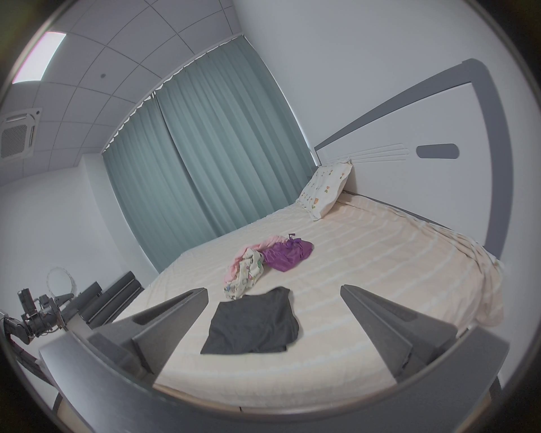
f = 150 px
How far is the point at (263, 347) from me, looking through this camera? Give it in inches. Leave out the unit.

11.7

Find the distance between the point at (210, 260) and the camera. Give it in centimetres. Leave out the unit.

109.7

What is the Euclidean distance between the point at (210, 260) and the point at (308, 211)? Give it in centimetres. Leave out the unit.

85.5

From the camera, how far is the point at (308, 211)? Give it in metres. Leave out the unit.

1.089

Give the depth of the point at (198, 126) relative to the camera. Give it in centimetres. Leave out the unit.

163.7

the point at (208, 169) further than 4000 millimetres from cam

No

